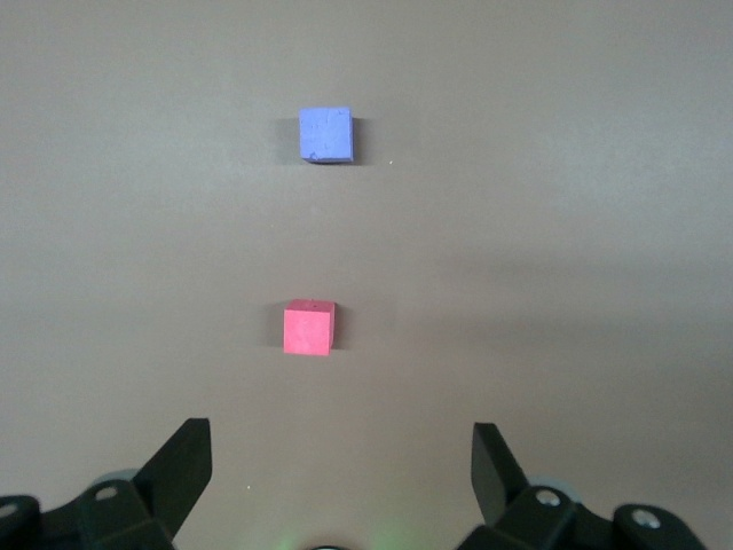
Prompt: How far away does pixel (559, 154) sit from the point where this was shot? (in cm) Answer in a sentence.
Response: Pixel (559, 154) is at a depth of 58.9cm.

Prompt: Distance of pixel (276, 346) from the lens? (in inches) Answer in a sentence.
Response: The estimated depth of pixel (276, 346) from the camera is 25.3in.

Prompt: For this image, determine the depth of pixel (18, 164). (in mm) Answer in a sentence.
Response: From the lens, pixel (18, 164) is about 602mm away.

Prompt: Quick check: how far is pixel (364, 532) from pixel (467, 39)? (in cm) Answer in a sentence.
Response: The distance of pixel (364, 532) from pixel (467, 39) is about 72.9cm.

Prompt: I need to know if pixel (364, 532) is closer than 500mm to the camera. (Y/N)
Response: N

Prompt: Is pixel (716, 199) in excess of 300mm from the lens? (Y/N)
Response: Y

